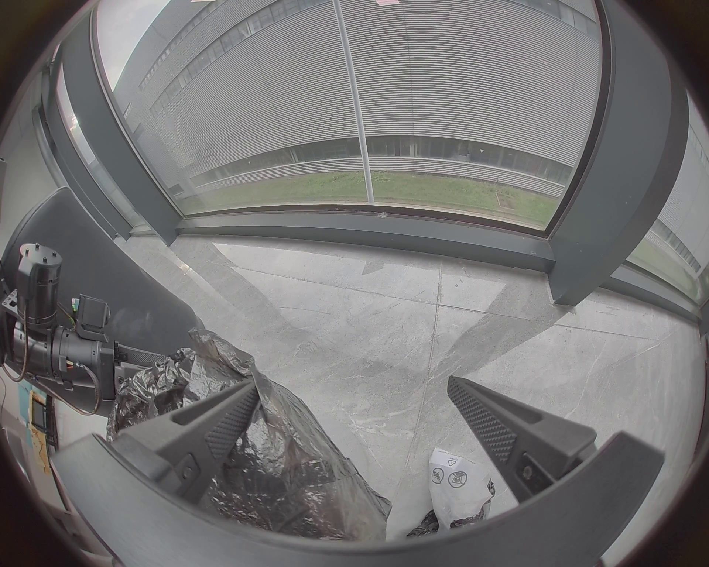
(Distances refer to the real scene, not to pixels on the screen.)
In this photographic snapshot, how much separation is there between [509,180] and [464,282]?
23.3cm

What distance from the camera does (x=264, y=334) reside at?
36.4 centimetres

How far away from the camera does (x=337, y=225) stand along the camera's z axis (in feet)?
1.441

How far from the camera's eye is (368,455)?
221 mm

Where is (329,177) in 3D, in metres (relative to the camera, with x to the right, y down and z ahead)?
(-0.058, -0.261, 0.426)

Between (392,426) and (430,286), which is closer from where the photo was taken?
(392,426)

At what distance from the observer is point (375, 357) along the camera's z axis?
1.004ft

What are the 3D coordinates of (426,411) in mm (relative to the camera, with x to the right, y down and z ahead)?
(110, 190, 243)

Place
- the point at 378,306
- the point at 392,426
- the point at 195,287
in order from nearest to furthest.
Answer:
the point at 392,426 < the point at 378,306 < the point at 195,287

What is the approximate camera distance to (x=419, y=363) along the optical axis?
0.940ft

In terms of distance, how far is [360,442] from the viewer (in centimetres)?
23.5

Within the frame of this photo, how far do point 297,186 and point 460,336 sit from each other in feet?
1.707

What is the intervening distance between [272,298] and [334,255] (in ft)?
0.570

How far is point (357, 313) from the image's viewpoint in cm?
35.7

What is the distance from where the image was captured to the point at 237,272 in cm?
48.3

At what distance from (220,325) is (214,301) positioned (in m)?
0.089

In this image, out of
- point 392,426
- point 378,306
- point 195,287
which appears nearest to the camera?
point 392,426

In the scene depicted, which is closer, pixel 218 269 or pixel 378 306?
pixel 378 306

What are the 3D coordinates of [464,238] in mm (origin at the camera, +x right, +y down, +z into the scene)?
(227, -94, 351)

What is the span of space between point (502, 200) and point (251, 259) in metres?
0.646

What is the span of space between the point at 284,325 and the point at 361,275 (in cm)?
18.9

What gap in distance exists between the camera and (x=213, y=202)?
0.607 meters

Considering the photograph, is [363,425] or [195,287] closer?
[363,425]
